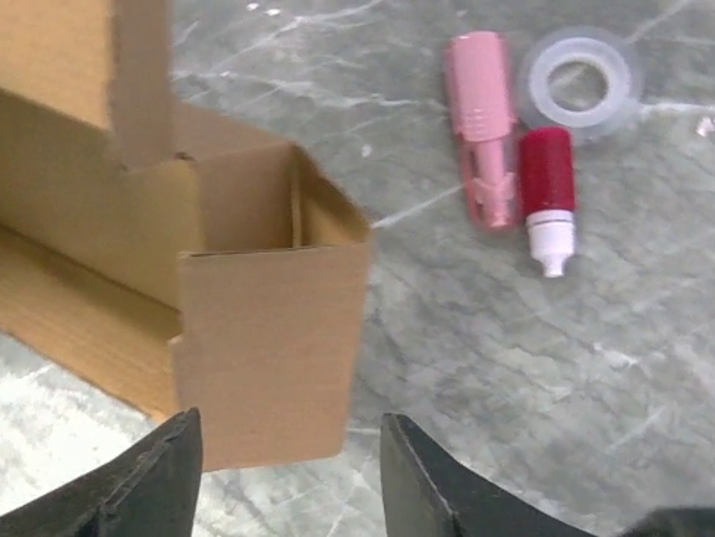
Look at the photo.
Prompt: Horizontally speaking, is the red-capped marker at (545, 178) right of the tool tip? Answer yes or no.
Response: Yes.

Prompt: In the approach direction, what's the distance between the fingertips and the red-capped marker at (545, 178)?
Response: 13.3cm.

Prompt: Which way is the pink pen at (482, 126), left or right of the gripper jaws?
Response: Right.

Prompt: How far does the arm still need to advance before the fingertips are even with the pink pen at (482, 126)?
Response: 15.7cm.

